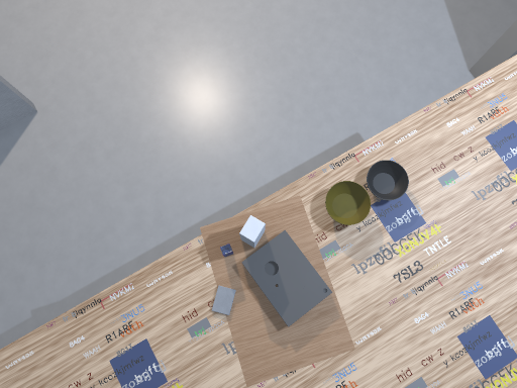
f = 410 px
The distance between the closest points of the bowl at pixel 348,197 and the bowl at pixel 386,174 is 1.2 cm.
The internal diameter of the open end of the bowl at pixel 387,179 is 9.7 cm.
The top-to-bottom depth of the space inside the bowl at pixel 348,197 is 3.5 cm.
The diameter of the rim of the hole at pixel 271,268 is 3.2 cm.
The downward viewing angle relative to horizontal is 76 degrees.
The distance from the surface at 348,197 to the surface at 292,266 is 21.9 cm.
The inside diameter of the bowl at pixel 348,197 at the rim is 10.3 cm.
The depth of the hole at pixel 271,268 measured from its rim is 1.0 cm.
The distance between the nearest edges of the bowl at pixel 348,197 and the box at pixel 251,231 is 15.0 cm.
